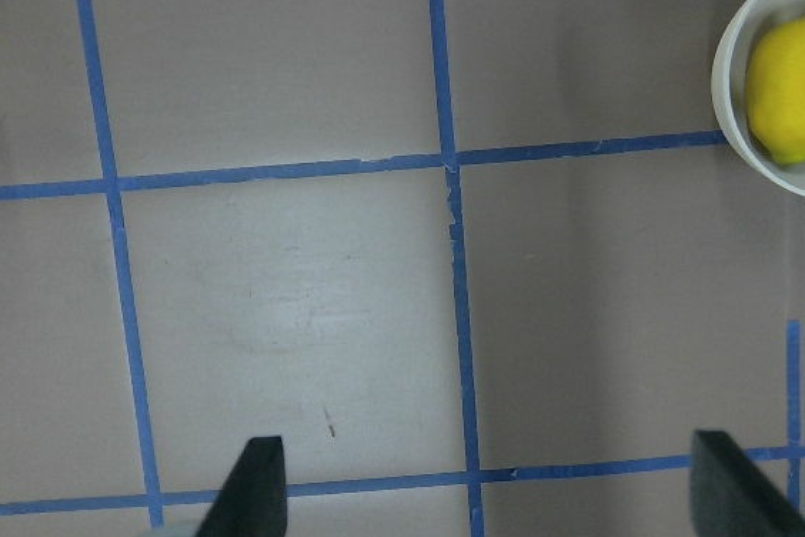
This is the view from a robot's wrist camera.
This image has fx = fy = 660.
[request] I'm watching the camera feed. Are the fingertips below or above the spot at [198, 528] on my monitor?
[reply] Above
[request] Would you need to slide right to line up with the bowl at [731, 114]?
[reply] Yes
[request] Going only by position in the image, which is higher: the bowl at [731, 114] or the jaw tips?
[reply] The bowl at [731, 114]
